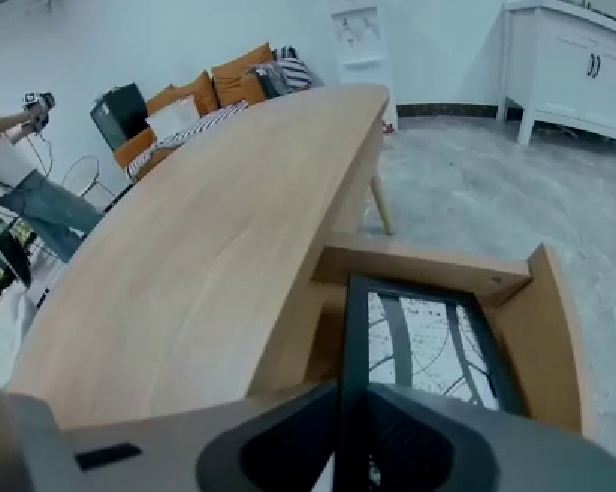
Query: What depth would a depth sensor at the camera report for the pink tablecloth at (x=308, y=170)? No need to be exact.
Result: No pink tablecloth in this image.
Query: Is the point at (x=199, y=201) in front of the point at (x=435, y=262), as seen from the camera? Reply YES or NO.
Result: NO.
Query: Find the drawer. Give the pixel, then the depth in cm.
Result: (x=546, y=328), 10 cm
